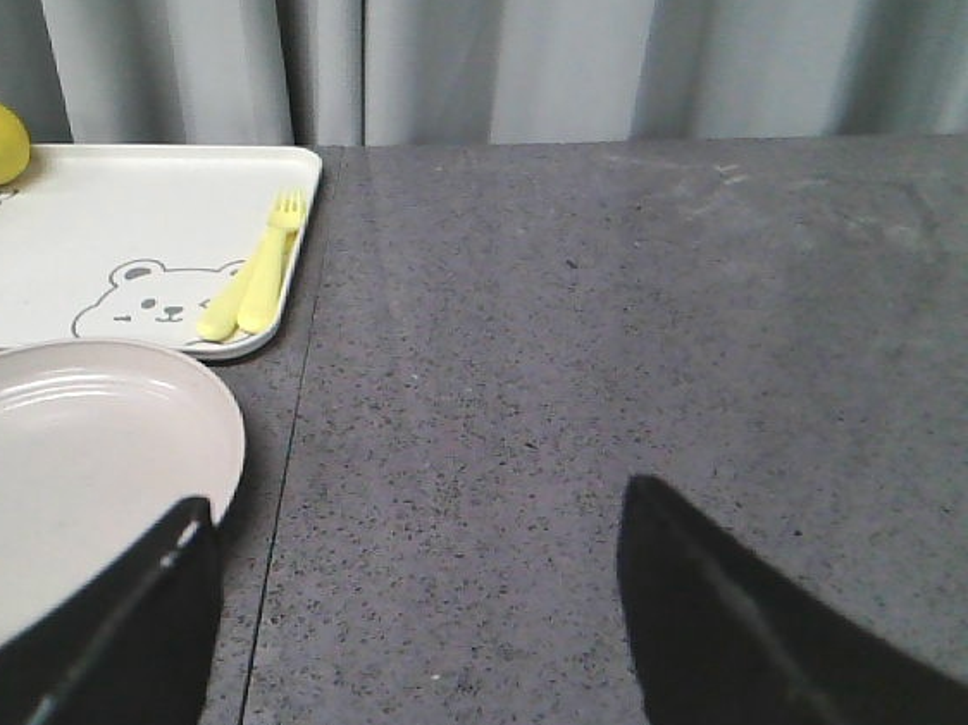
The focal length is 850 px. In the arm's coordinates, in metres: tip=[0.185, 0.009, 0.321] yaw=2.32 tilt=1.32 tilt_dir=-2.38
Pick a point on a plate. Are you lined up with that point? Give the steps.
Plate: pixel (21, 493)
Spot straight below the gripper: below the image
Error right in the image ≈ -0.209 m
Error up in the image ≈ 0.212 m
Image right, in the arm's axes = (cos(yaw), sin(yaw)) = (cos(2.32), sin(2.32)) = (-0.681, 0.732)
Image up, in the arm's axes = (-sin(yaw), cos(yaw)) = (-0.732, -0.681)
Move = error right × image right + error up × image up = -0.209 × (-0.681, 0.732) + 0.212 × (-0.732, -0.681) = (-0.013, -0.297) m
New position = tip + move = (0.185, 0.009) + (-0.013, -0.297) = (0.172, -0.288) m
Length of the move = √((-0.013)² + (-0.297)²) = 0.297 m
Lined up (within 0.02 m)? 0.297 ≥ 0.02, so no
